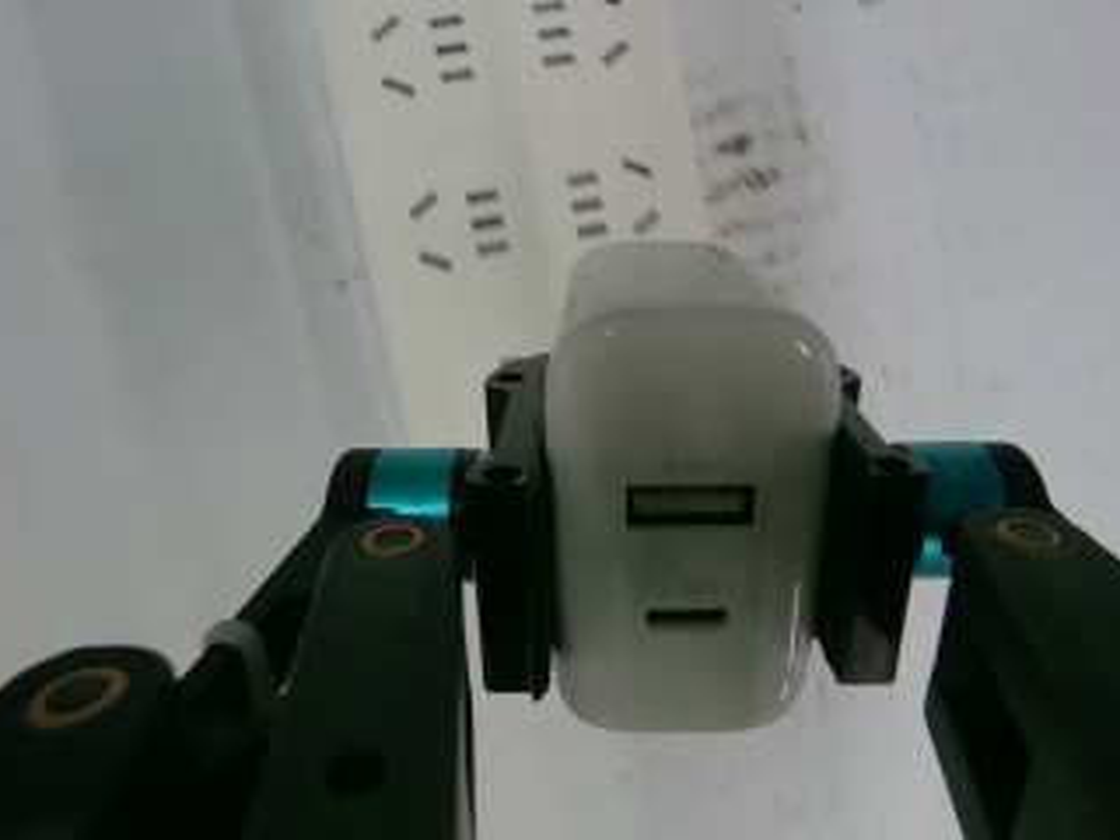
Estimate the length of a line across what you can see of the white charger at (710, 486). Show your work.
Physical span ~ 3.2 cm
Endpoints: (554, 486), (827, 486)
Apparent span = 827 - 554 = 273 px
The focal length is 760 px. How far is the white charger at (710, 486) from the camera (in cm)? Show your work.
Depth = focal length * physical span / apparent span = 760 * 3.2 / 273 = 8.9 cm
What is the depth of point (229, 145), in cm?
20.3
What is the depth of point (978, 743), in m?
0.07
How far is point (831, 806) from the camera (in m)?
0.25
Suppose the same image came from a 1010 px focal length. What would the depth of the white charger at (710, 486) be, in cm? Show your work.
Depth = focal length * physical span / apparent span = 1010 * 3.2 / 273 = 11.8 cm
